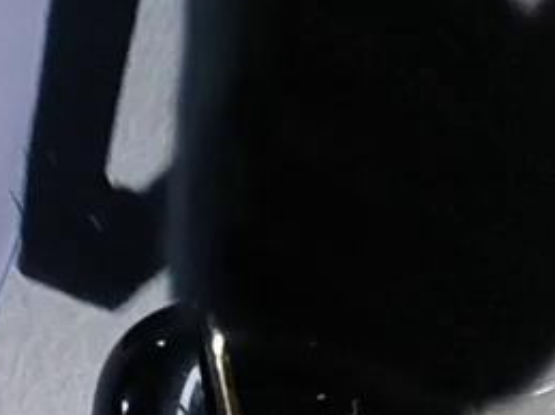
Could you check which is nearer to the camera, pixel <204, 379> or pixel <11, 116>? Tell me briefly. -> The closer one is pixel <204, 379>.
How long would a straight line from pixel <551, 405> to pixel <256, 407> be in inches? Tell me briefly. -> The distance is about 10.8 in.
I want the one farther from the camera, pixel <234, 388> or pixel <551, 405>. Tell me briefly. -> Farther: pixel <551, 405>
Camera distance of pixel <67, 324> in inches? Tell me briefly. -> It's 23.4 in away.
What's the depth to pixel <256, 407> in inches? Tell me briefly. -> Somewhere near 3.1 in.
Is distance camera to pixel <268, 347> smaller than 7 in? (yes/no) -> Yes
Give an estimate of the distance between pixel <67, 324> and pixel <204, 379>. (in inches) Tell me briefly. -> Somewhere around 21.5 in.
